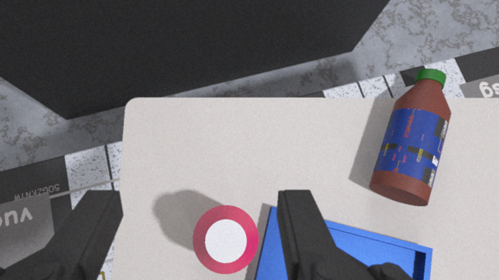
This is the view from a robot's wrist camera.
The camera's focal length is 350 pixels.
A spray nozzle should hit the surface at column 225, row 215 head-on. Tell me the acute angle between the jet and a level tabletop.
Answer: 31°.
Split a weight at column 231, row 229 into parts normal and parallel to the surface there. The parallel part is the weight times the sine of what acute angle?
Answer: 0°.
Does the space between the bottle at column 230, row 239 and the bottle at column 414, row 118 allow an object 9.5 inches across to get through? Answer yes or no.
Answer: No.
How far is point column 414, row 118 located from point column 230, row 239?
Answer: 9.0 inches.
